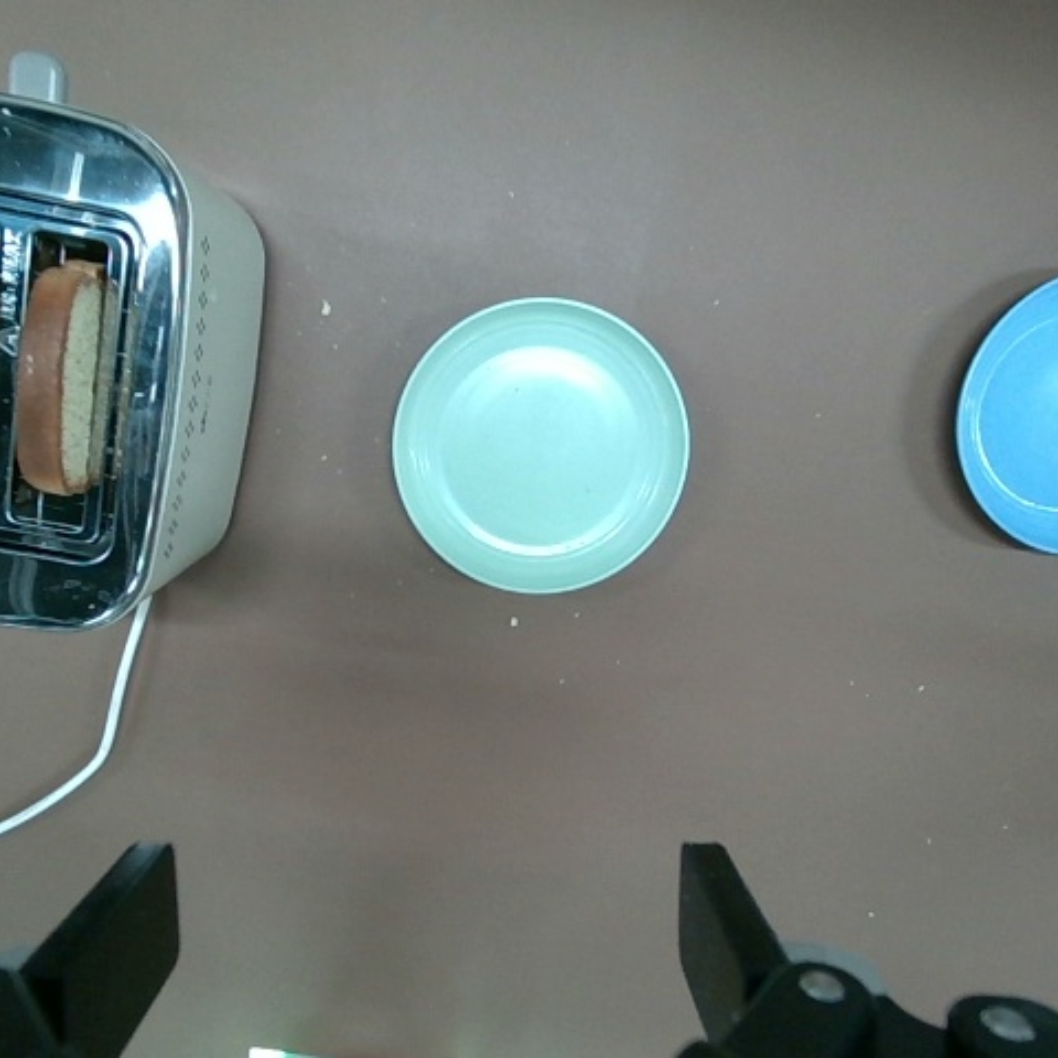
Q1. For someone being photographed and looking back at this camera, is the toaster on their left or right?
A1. right

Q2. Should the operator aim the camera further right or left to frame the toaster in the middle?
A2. left

